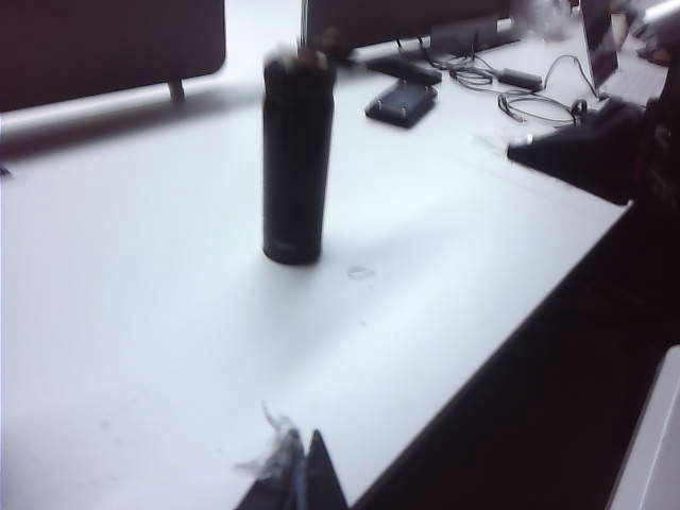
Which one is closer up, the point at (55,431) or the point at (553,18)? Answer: The point at (55,431) sits closer.
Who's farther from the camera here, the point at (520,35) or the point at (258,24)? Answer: I think the point at (520,35).
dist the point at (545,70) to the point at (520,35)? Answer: About 0.35 metres apart.
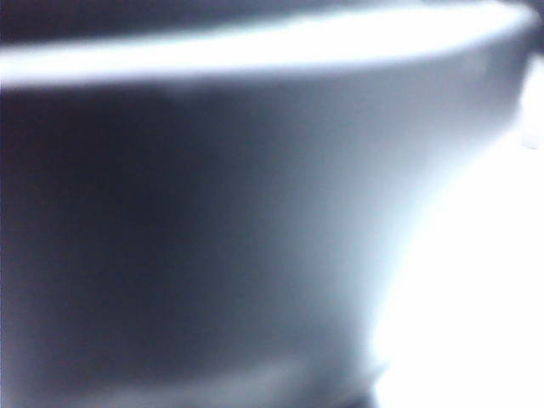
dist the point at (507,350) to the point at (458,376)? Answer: About 0.04 metres apart.
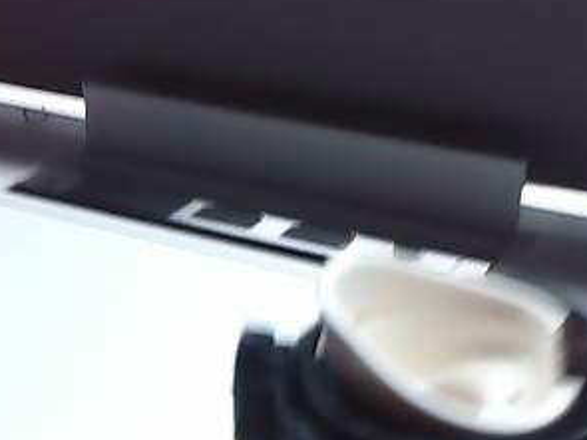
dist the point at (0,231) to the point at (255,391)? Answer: About 0.55 metres apart.
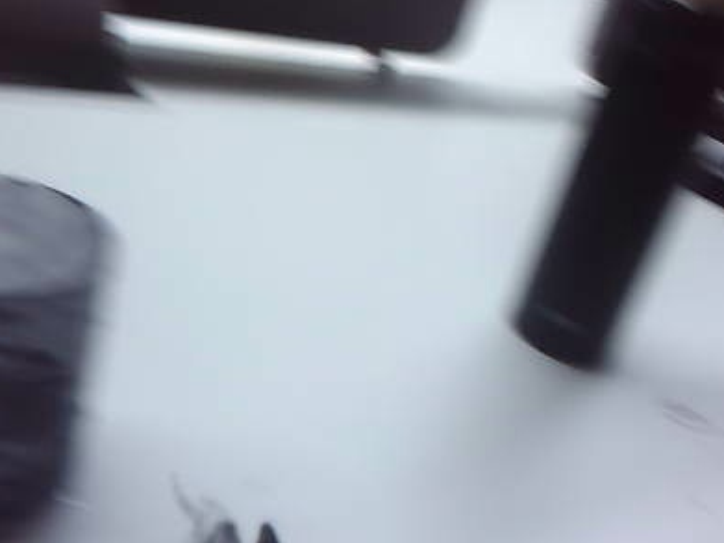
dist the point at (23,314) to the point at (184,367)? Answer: About 0.15 metres apart.
